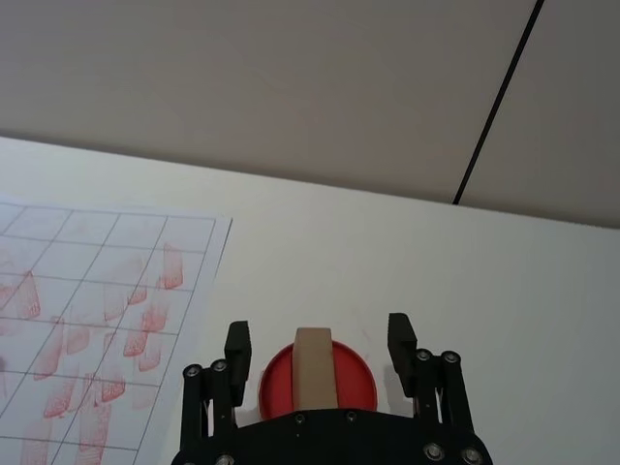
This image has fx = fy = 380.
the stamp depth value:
18.5 centimeters
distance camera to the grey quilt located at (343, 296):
not visible
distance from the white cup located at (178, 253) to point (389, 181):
not visible
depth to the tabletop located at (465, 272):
27.6 centimeters
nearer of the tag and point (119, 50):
not in the image
